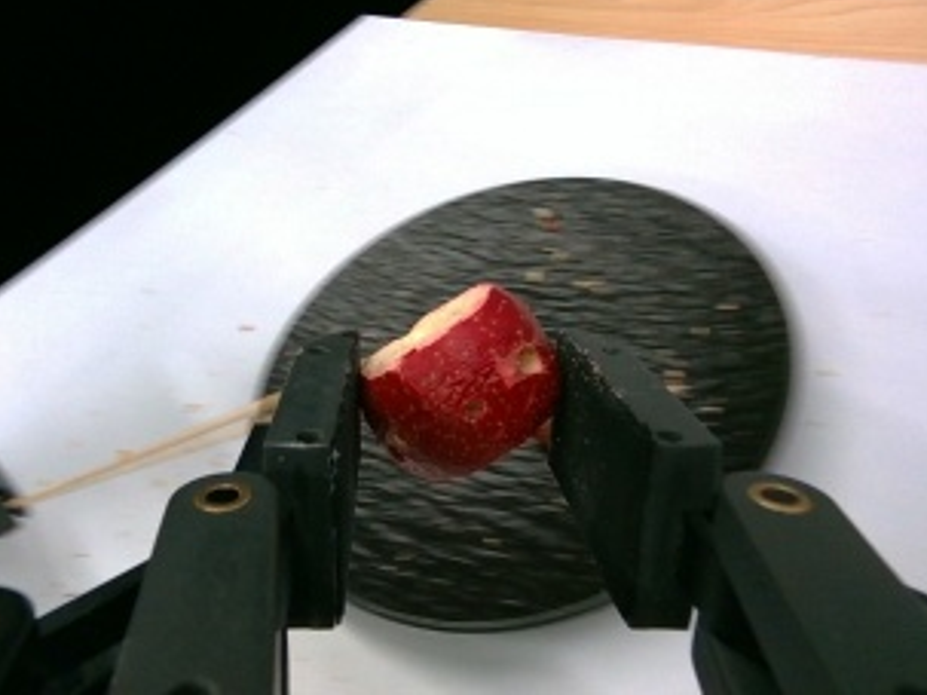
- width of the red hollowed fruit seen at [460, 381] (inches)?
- approximately 1.1in
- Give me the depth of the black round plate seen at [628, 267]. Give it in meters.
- approximately 0.271m
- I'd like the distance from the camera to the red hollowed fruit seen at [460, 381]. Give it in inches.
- approximately 3.5in
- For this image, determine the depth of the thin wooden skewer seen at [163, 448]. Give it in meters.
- approximately 0.330m
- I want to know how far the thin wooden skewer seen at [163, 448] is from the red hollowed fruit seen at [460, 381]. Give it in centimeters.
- approximately 27.7cm
